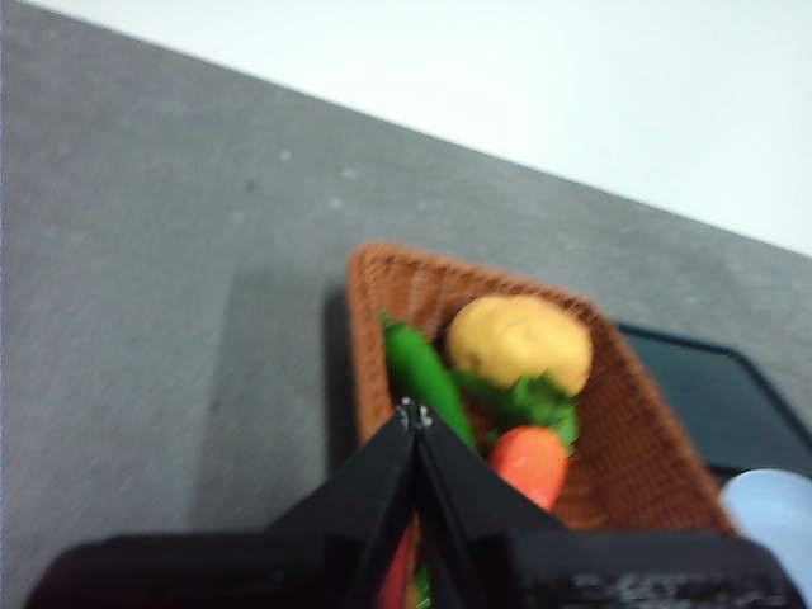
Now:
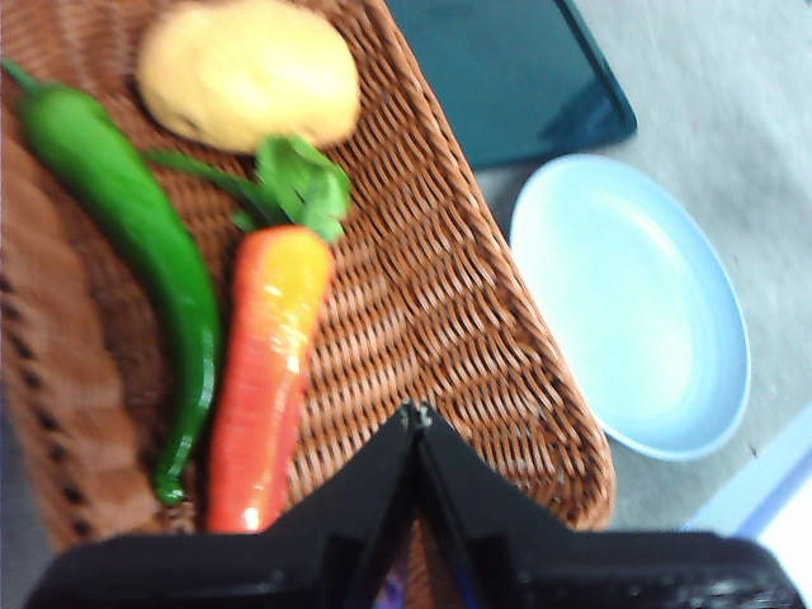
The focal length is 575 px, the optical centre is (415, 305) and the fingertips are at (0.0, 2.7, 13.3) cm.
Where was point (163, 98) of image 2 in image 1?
[463, 342]
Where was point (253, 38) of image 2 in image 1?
[528, 314]
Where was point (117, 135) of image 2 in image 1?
[431, 356]
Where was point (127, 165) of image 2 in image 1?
[435, 371]
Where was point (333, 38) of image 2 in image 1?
[577, 326]
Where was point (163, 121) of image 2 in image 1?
[455, 361]
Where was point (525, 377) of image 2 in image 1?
out of view
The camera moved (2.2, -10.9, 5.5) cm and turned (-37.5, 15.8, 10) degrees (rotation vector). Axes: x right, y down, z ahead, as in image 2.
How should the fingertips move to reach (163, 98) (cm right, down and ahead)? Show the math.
In image 1: (463, 342)
Lens distortion: small
Without the rotation = (463, 342) rotated by (37.5, -15.8, -10) degrees = (258, -79)
Parallax in y = -79 - 98 = -177 px
Pixels from centre = -79 - 305 = -384 px
Depth = (focal length * move down - pixels from centre * move ahead) / parallax = (575 * (-10.9) - (-384) * 5.5) / (-177) = (-6267.5 - (-2112)) / (-177) = -4155.5 / (-177) = 23.5 cm
Right of the camera = (x - centre x) * depth / focal length = (163 - 415) * 23.5 / 575 = -10.3 cm
Down from the camera = (y - centre y) * depth / focal length = (98 - 305) * 23.5 / 575 = -8.5 cm
Offset = (right, down, depth) - fingertips = (-10.3, -8.5, 23.5) - (0.0, 2.7, 13.3) = (-10.3, -11.2, 10.2) cm
Is that point where the fingertips would close? no
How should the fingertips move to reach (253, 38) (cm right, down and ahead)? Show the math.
In image 1: (528, 314)
Lens distortion: small
Without the rotation = (528, 314) rotated by (37.5, -15.8, -10) degrees = (330, -130)
Parallax in y = -130 - 38 = -168 px
Pixels from centre = -130 - 305 = -435 px
Depth = (focal length * move down - pixels from centre * move ahead) / parallax = (575 * (-10.9) - (-435) * 5.5) / (-168) = (-6267.5 - (-2392.5)) / (-168) = -3875 / (-168) = 23.1 cm
Right of the camera = (x - centre x) * depth / focal length = (253 - 415) * 23.1 / 575 = -6.5 cm
Down from the camera = (y - centre y) * depth / focal length = (38 - 305) * 23.1 / 575 = -10.7 cm
Offset = (right, down, depth) - fingertips = (-6.5, -10.7, 23.1) - (0.0, 2.7, 13.3) = (-6.5, -13.4, 9.8) cm
Is that point where the fingertips would close? no
